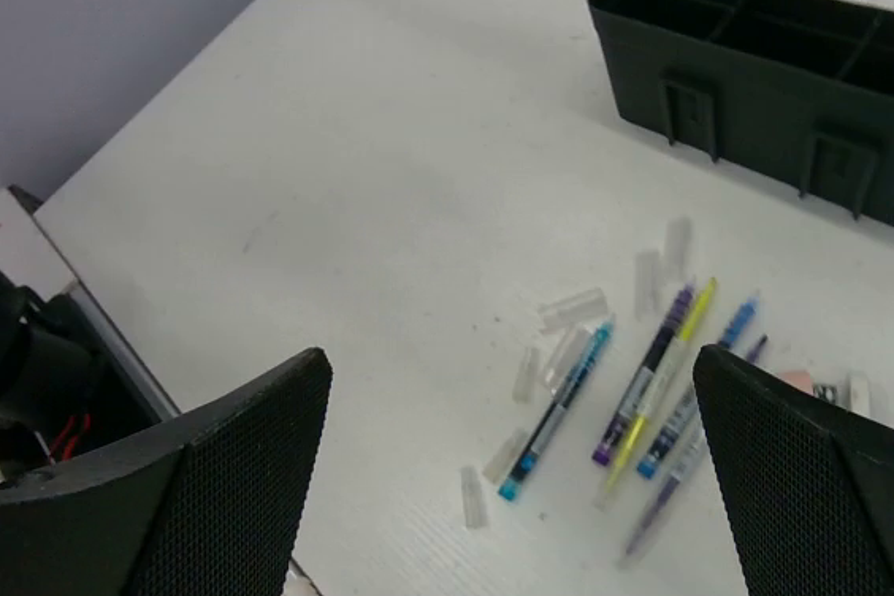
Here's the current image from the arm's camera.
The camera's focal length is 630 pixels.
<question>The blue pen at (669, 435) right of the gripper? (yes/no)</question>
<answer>Yes</answer>
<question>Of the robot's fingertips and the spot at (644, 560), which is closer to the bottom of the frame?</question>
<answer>The spot at (644, 560)</answer>
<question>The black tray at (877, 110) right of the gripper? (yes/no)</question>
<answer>Yes</answer>
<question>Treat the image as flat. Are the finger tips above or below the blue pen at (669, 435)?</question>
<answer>Above</answer>
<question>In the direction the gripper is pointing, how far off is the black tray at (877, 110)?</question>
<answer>161 mm</answer>
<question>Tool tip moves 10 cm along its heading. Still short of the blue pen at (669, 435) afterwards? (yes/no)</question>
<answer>No</answer>
